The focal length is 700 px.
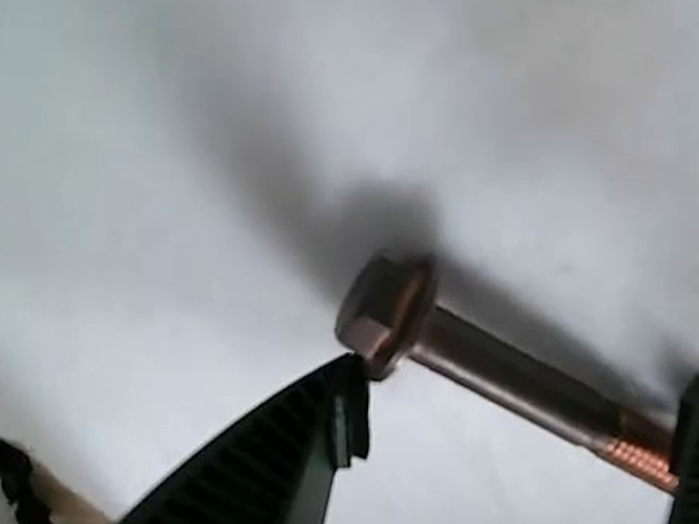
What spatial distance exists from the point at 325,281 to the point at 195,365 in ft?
0.14

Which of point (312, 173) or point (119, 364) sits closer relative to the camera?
point (312, 173)

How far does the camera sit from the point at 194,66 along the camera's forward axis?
110mm

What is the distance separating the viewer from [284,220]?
12.1 centimetres

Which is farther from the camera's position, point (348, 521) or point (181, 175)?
point (348, 521)

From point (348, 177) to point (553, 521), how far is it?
0.285 feet

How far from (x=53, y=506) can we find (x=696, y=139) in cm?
18.5

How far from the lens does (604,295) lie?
0.361 feet

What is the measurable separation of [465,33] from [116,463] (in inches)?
5.44

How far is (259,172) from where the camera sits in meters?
0.12

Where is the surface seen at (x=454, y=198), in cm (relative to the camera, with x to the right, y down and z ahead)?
(1.6, -1.0, 10.9)

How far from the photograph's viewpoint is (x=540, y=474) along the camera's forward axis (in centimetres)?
13.7

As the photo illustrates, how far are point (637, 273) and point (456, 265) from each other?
0.03 meters

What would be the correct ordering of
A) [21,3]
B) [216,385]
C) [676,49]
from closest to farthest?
[676,49]
[21,3]
[216,385]

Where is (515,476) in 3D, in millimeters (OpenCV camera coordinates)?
(34, 44, 140)

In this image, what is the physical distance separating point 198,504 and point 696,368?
0.263ft

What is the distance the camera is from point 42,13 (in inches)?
4.41

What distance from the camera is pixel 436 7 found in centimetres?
9.4

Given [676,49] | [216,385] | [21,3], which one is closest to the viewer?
[676,49]

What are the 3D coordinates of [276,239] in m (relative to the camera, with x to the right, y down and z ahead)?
(-0.013, -0.004, 0.124)

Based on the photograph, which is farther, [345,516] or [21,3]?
[345,516]

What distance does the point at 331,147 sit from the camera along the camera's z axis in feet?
0.36

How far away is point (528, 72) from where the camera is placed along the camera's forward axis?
9.5cm
